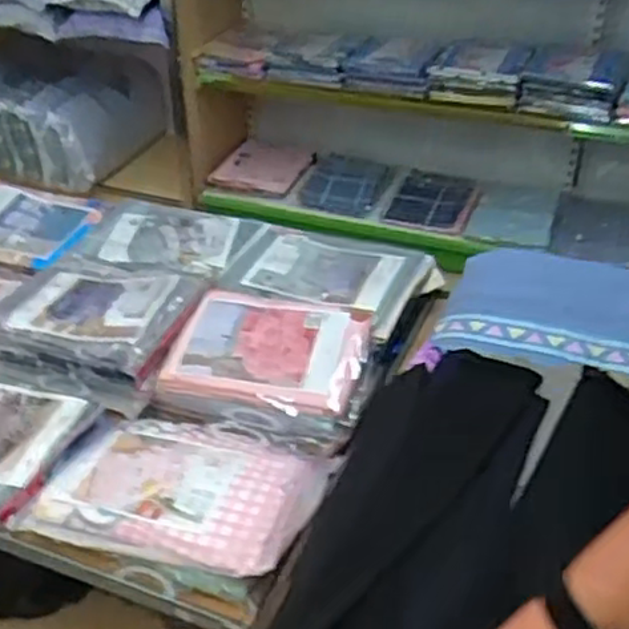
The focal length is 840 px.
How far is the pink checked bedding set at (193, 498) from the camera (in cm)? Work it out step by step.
Opposite edges: (11, 527), (335, 464)
Actual span ~ 51.3 cm
Span in the image = sqrt((335 - 11)**2 + (527 - 464)**2) = 330 px
Distance = focal length * actual span / span in the image = 840 * 51.3 / 330 = 130.6 cm
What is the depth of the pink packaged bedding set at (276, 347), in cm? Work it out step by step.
Opposite edges: (171, 346), (362, 371)
Actual span ~ 33.7 cm
Span in the image = sqrt((362 - 171)**2 + (371 - 346)**2) = 193 px
Distance = focal length * actual span / span in the image = 840 * 33.7 / 193 = 146.7 cm
